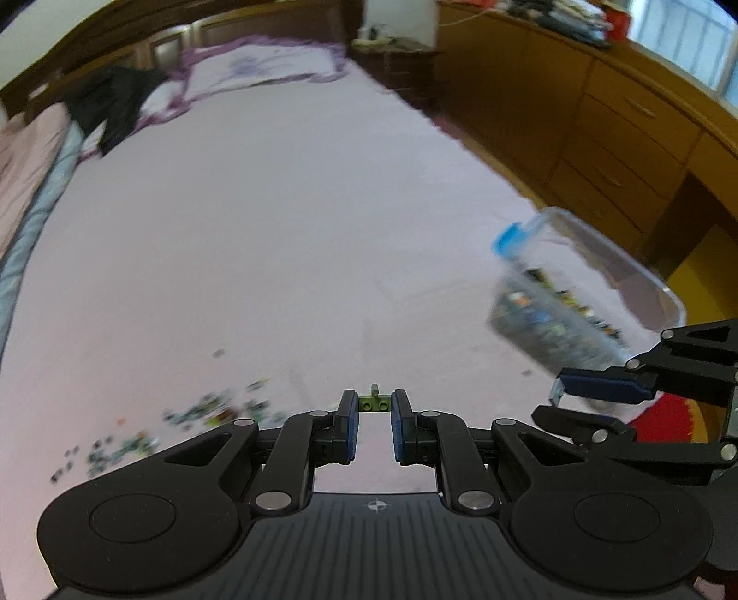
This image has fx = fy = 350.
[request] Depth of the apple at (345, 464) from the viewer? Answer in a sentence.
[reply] I don't see any apple in this image.
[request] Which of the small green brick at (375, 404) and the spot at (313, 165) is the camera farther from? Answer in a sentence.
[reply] Between the small green brick at (375, 404) and the spot at (313, 165), the object deeper in the scene is the spot at (313, 165).
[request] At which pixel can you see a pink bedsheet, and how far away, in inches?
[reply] (276, 230), 22.7 in
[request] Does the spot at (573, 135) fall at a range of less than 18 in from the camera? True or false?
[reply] False
